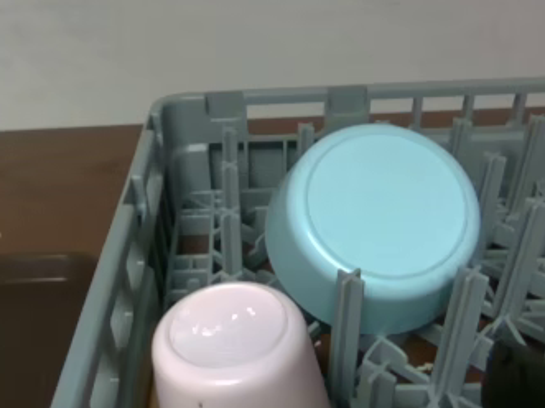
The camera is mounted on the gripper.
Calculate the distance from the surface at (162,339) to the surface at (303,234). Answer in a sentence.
The 3D distance between the surface at (162,339) and the surface at (303,234) comes to 0.103 meters.
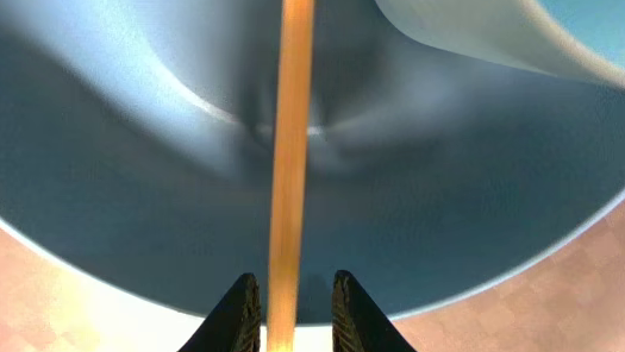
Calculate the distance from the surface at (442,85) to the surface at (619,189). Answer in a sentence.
The 3D distance between the surface at (442,85) and the surface at (619,189) comes to 0.057 meters.
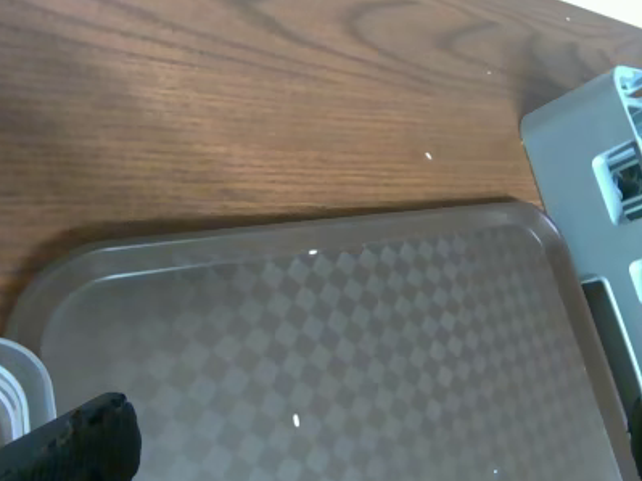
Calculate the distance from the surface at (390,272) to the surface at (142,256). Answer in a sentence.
The 3D distance between the surface at (390,272) and the surface at (142,256) comes to 0.159 meters.
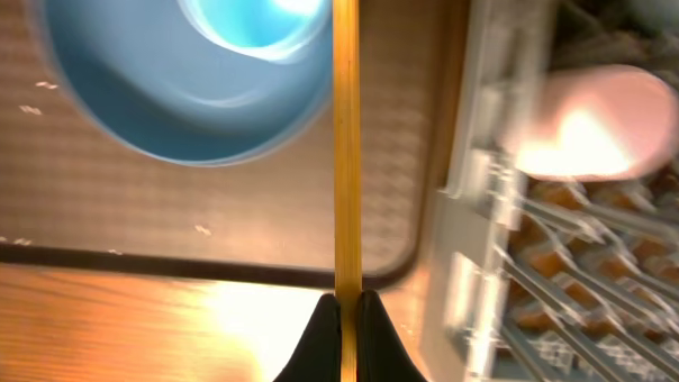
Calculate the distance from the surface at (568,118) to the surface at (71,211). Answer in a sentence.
The 3D distance between the surface at (568,118) and the surface at (71,211) comes to 0.366 meters.
